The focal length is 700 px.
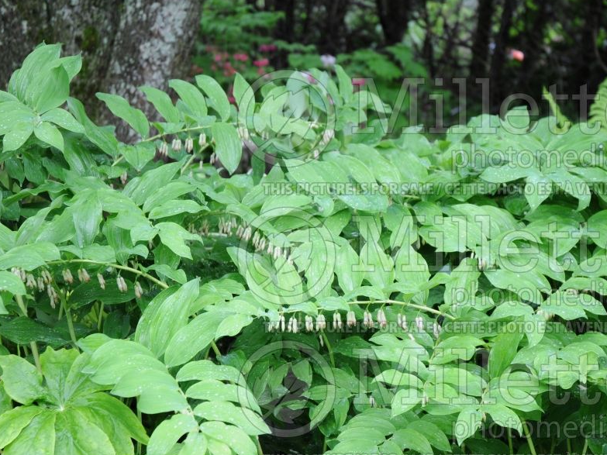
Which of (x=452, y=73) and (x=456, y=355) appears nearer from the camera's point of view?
(x=456, y=355)

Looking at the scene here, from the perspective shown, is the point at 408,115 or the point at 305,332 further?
the point at 408,115

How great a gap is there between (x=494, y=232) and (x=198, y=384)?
40.9 inches

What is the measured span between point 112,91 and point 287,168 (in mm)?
1505

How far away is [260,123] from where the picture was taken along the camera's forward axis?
218cm

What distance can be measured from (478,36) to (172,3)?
17.8 ft

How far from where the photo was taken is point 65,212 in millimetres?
1622

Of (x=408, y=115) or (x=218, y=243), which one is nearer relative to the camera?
(x=218, y=243)

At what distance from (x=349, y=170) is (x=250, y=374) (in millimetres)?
672

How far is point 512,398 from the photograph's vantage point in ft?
4.83

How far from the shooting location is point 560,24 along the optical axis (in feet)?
24.5

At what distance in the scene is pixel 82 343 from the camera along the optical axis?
1428mm

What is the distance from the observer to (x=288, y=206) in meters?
1.83

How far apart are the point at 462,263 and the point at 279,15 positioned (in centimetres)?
516

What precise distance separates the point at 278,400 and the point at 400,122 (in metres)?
4.85

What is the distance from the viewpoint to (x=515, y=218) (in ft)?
7.13

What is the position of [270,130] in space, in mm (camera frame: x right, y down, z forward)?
(-104, -310, 2230)

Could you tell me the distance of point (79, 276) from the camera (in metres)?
1.66

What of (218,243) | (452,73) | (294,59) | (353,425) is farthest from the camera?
(452,73)

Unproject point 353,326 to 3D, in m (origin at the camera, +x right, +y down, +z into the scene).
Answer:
(0.13, 0.27, 1.86)

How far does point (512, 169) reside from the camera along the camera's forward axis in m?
2.07

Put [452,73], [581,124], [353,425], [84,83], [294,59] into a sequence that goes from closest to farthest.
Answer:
[353,425] → [581,124] → [84,83] → [294,59] → [452,73]

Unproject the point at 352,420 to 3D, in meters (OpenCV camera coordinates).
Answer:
(0.11, 0.44, 1.58)
